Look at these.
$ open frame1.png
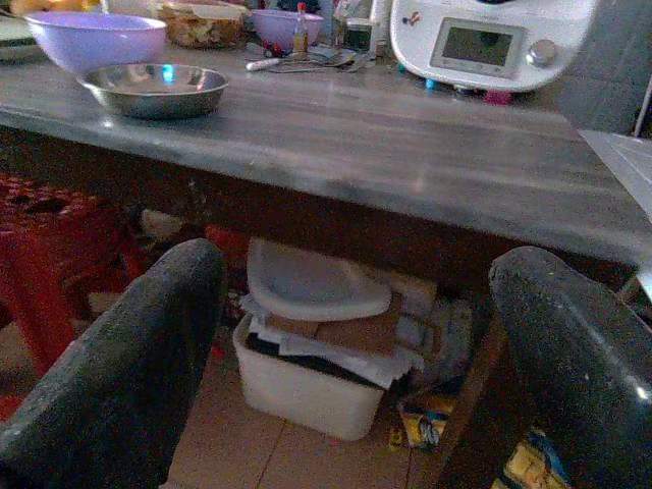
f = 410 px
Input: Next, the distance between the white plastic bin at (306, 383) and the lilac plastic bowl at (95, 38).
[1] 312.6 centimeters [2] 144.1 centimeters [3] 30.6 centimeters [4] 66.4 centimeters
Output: 4
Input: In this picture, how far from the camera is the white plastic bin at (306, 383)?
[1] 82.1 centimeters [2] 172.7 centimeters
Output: 1
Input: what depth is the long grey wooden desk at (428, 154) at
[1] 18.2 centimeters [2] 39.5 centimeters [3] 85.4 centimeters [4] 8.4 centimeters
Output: 2
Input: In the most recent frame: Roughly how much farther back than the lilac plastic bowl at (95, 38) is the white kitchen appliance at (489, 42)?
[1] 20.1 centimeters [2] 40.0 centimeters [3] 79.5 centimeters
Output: 1
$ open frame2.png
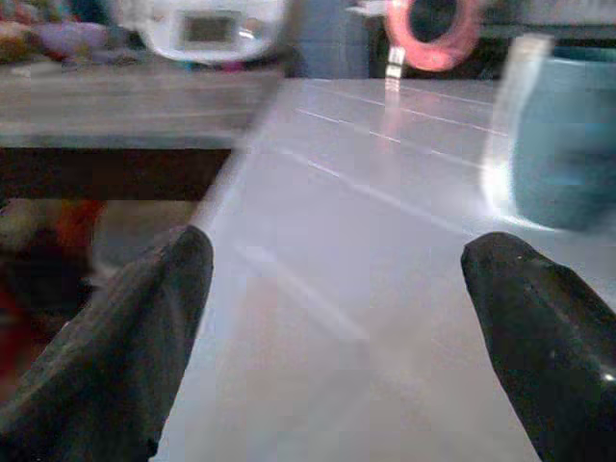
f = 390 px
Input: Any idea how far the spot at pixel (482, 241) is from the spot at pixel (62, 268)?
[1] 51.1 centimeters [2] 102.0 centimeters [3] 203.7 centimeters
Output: 2
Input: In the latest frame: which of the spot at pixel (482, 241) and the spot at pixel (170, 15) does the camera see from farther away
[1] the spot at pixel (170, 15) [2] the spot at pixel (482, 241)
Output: 1
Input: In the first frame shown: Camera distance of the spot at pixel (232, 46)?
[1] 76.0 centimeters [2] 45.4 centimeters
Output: 1
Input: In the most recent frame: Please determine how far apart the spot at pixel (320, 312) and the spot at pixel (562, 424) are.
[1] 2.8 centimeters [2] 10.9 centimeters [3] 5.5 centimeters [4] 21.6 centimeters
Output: 2
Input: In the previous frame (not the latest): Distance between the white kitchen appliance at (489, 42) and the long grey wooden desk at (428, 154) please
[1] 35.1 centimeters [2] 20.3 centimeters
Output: 1
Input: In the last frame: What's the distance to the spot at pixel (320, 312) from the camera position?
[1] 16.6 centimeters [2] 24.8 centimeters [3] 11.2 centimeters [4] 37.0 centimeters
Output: 1
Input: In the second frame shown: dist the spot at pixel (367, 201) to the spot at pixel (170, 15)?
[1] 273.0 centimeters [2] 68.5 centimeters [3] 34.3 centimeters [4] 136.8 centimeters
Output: 2
